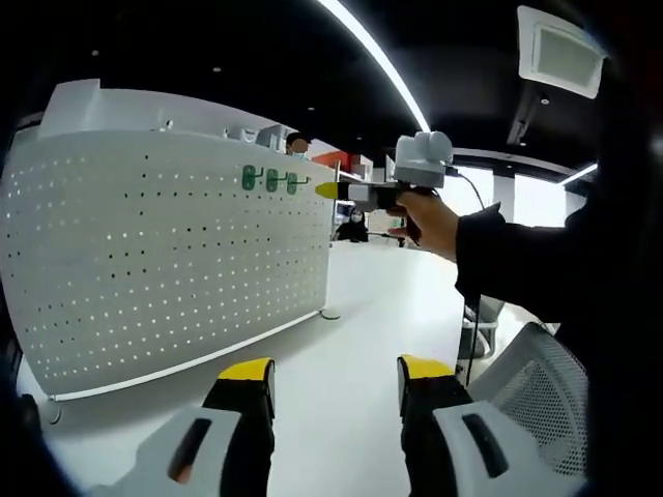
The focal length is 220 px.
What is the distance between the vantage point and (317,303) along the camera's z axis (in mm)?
563

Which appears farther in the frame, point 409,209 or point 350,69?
point 350,69

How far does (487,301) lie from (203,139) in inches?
53.27

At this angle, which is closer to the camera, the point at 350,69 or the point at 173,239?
the point at 173,239

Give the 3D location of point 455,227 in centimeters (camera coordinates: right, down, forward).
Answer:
(14.6, -3.6, 23.4)

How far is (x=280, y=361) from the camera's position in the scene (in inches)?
13.92

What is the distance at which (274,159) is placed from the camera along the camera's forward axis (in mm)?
369

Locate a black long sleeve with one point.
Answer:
(518,258)

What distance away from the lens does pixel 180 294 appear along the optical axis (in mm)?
269

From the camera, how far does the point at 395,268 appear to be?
1.154m

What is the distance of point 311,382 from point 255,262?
0.755ft

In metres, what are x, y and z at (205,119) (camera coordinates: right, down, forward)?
(-1.664, -1.783, 2.076)

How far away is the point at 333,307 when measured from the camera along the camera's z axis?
0.615 meters

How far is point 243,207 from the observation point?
34.2 cm

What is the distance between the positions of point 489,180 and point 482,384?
234.21 inches

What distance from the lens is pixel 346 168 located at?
4.640 meters

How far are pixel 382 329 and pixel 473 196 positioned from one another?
5511 millimetres

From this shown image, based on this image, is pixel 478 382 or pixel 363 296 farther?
pixel 363 296
